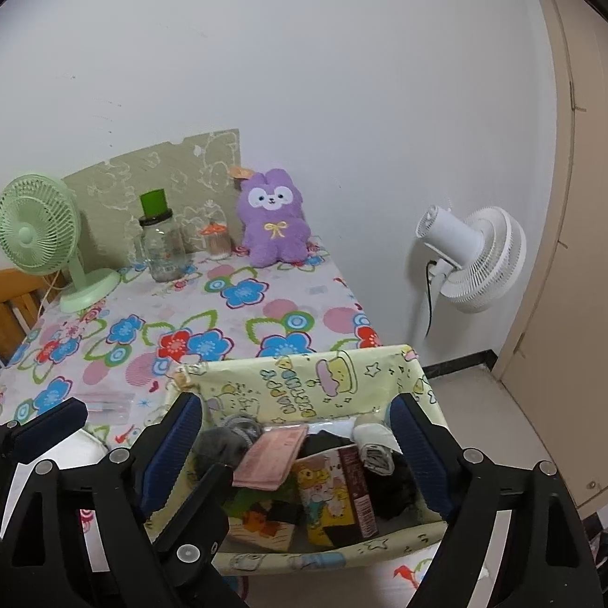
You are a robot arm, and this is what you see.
Along the camera axes (x forward, y right, z down), how far is the purple plush rabbit from the camera in each direction? Give signed values in m. 0.536, -0.049, -0.231
